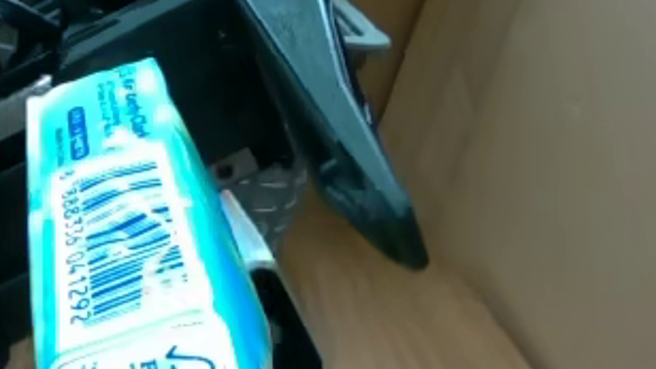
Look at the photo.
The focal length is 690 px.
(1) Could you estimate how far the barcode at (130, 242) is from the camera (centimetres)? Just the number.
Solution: 7.7
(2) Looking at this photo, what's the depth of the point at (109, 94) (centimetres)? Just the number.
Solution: 9.9
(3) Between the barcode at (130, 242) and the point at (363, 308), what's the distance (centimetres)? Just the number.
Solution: 64.7
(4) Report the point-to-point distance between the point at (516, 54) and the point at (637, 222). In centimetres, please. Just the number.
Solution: 26.8
